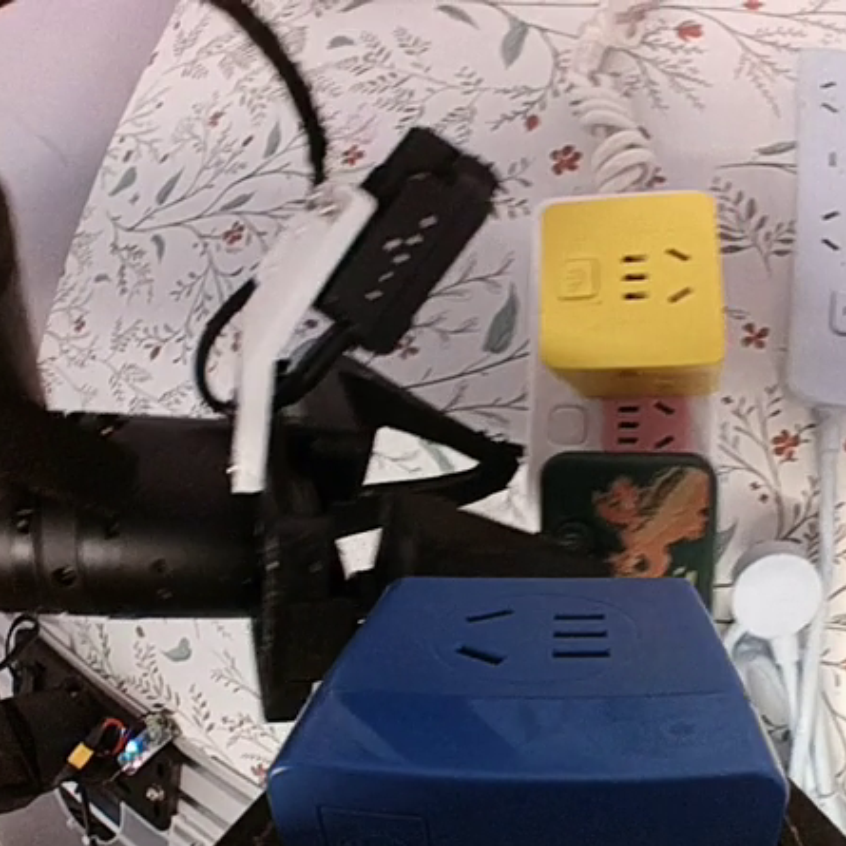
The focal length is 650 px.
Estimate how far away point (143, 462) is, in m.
0.140
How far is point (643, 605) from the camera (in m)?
0.105
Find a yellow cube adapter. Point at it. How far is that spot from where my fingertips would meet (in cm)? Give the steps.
Where the fingertips would meet: at (527, 785), depth ≈ 9.3 cm
Yellow cube adapter: at (632, 265), depth ≈ 20.1 cm
Forward = object depth − fingertip depth = 20.1 − 9.3 = 10.8 cm
Right of the fingertips ≈ 3.5 cm
Down from the fingertips ≈ -11.3 cm
Total distance = √(forward² + right² + down²) = √(10.8² + 3.5² + (-11.3)²) = 16.0 cm
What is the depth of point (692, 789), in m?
0.061
